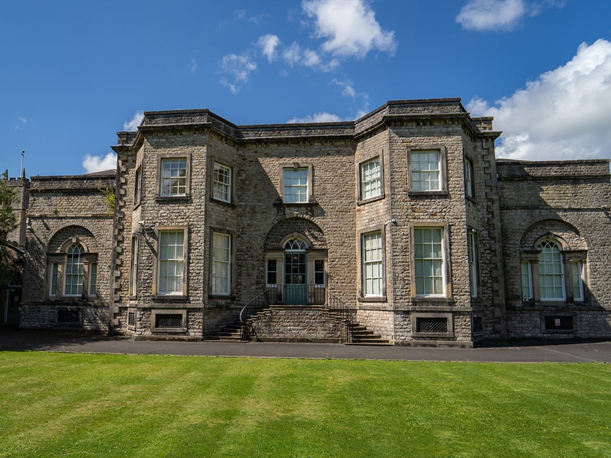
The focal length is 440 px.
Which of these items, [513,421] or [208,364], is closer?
[513,421]

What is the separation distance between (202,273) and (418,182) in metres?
8.69

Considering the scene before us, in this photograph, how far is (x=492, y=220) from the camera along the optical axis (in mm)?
18323

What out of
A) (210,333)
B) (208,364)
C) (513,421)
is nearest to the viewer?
(513,421)

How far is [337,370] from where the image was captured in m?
9.89

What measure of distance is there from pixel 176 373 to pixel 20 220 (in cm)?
2466

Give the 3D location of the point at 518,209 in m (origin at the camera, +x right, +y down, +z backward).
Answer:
(8.91, -0.84, -18.84)

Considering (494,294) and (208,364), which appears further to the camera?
(494,294)

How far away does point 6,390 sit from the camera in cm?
741

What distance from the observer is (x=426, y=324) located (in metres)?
15.3

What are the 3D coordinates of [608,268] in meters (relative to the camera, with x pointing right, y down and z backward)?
(12.40, 1.60, -18.59)

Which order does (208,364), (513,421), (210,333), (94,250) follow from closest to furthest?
(513,421) < (208,364) < (210,333) < (94,250)

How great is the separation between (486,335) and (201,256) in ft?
37.1

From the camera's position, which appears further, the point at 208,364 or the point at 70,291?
the point at 70,291

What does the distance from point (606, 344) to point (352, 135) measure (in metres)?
12.3

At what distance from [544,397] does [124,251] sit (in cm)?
1626

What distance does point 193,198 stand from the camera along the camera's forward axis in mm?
16597

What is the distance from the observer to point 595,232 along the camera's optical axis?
1877 cm

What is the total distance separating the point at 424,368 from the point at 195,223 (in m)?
9.83

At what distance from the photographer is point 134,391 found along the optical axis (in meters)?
7.49

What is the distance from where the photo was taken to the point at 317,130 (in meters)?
18.6

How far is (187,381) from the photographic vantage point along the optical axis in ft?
27.6

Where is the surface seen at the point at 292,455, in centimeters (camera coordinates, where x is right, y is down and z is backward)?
(-15, 253, -489)
